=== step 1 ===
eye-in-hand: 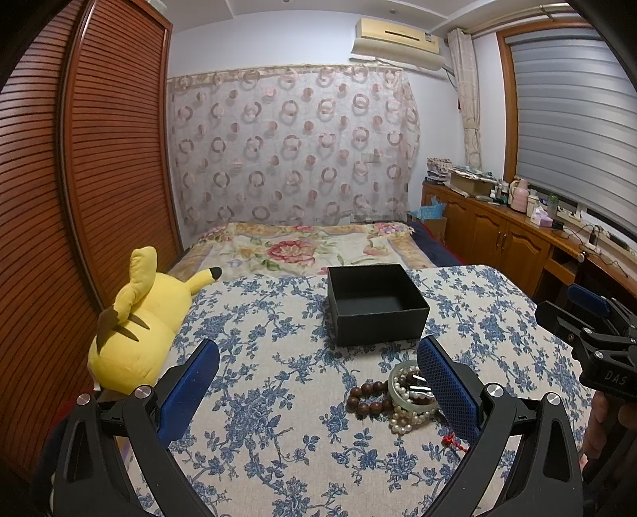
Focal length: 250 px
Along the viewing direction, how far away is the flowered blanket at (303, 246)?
1.34 metres.
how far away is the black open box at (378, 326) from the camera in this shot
0.31 metres.
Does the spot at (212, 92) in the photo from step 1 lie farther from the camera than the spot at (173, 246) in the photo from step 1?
Yes.
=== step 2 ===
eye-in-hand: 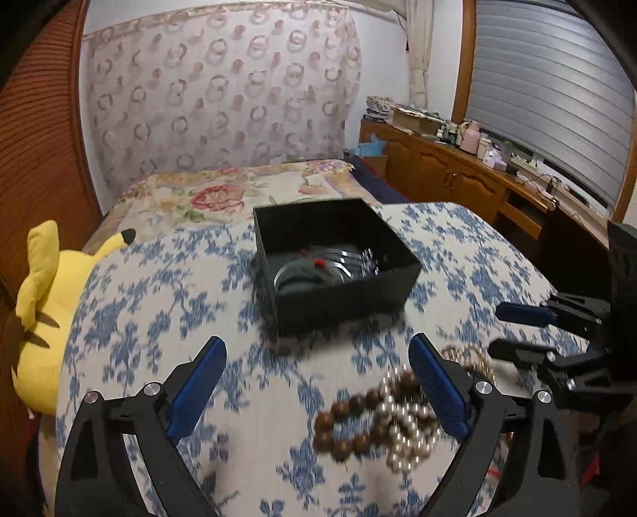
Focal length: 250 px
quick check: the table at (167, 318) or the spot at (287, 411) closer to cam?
The spot at (287, 411).
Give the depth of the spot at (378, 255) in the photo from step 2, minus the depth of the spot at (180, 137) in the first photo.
-1.45 metres.
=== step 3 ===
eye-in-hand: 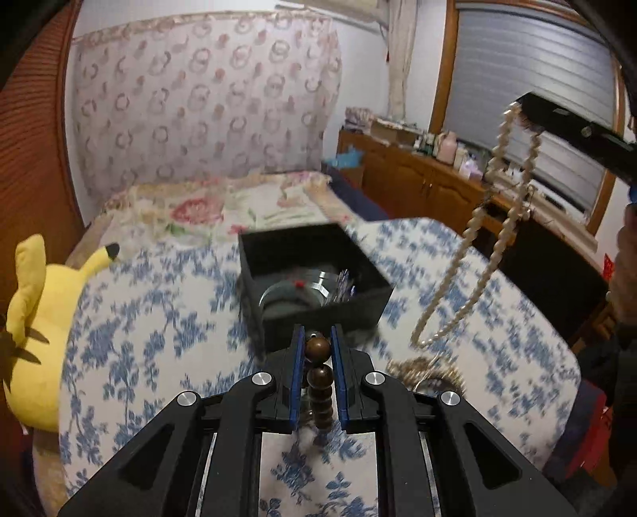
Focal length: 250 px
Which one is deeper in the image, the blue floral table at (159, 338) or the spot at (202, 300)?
The spot at (202, 300).
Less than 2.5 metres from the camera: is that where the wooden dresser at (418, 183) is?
Yes.
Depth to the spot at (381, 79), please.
1.80 metres.
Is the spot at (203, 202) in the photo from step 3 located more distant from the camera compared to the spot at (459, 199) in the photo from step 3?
No.
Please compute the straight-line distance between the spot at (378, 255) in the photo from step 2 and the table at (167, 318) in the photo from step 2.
0.23 metres.
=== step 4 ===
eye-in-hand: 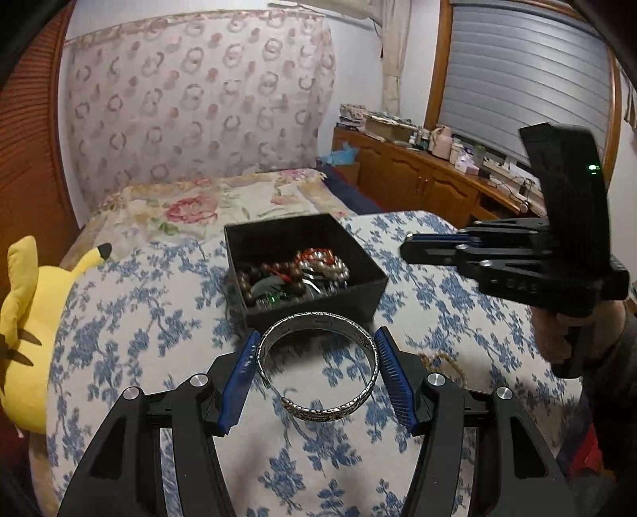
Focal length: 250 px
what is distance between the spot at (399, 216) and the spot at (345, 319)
0.37 metres.
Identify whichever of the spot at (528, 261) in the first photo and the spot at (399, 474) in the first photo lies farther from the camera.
The spot at (528, 261) in the first photo.
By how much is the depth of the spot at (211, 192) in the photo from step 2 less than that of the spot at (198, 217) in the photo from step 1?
1.05 metres.
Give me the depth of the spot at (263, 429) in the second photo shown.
0.14 metres.
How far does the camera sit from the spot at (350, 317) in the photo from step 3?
0.23 metres.
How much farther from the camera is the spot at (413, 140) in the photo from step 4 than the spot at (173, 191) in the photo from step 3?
0.50 metres.
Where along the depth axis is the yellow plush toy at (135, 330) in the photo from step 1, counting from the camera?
0.45 metres.
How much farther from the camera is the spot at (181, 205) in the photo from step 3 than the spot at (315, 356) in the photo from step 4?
0.82 metres.
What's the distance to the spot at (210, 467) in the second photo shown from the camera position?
0.11 metres.
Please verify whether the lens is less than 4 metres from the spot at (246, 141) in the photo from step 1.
Yes.
